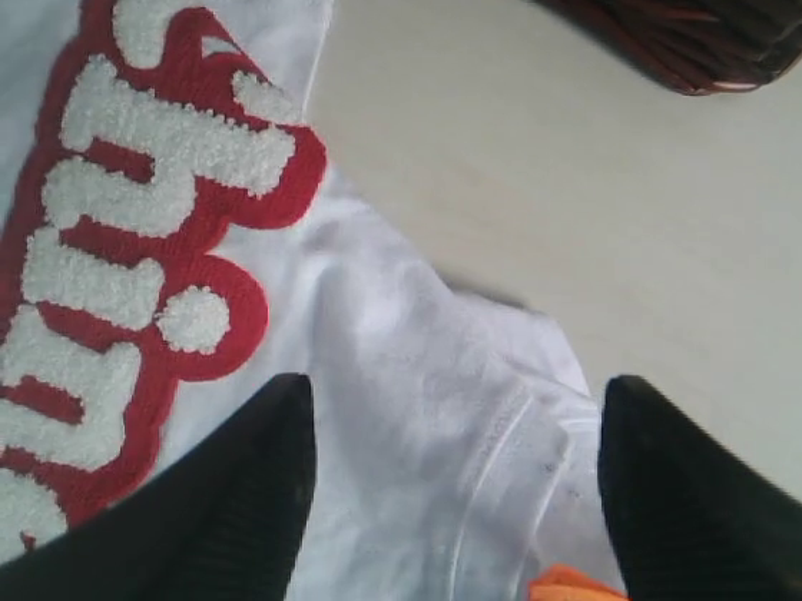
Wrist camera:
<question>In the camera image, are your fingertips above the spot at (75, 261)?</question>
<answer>No.</answer>
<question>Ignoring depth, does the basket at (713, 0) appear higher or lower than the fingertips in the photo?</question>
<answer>Higher.</answer>
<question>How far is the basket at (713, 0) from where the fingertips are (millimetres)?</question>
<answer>157 mm.</answer>
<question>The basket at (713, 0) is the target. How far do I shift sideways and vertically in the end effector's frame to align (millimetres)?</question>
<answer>77 mm right, 64 mm up.</answer>
